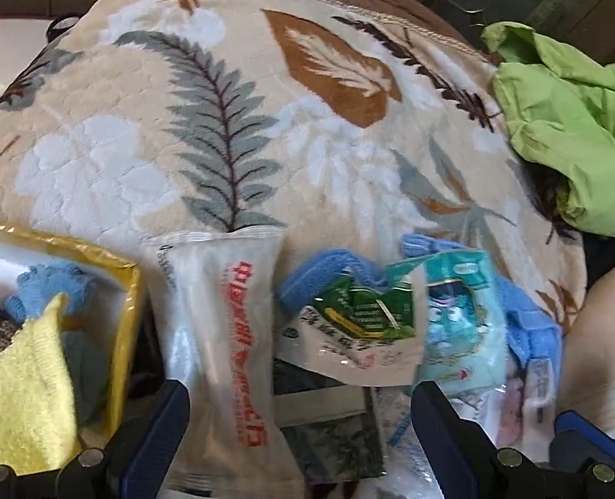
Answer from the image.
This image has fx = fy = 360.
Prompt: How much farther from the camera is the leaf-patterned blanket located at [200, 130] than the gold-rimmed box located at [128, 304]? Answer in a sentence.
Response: The leaf-patterned blanket located at [200, 130] is more remote from the camera than the gold-rimmed box located at [128, 304] by 4 in.

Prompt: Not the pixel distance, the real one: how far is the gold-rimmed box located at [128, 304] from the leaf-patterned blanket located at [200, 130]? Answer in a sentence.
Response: The distance separating the gold-rimmed box located at [128, 304] and the leaf-patterned blanket located at [200, 130] is roughly 5 in.

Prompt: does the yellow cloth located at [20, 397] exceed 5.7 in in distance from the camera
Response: Nope.

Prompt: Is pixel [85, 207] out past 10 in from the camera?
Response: Nope.

